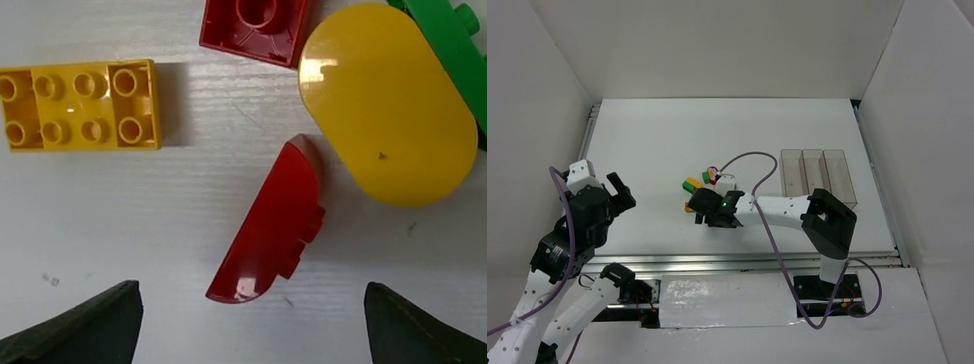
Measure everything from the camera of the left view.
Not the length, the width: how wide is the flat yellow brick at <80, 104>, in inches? Approximately 1.2 inches.
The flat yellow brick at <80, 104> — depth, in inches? Approximately 6.5 inches.
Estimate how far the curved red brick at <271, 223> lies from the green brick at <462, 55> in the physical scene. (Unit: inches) Approximately 2.9 inches.
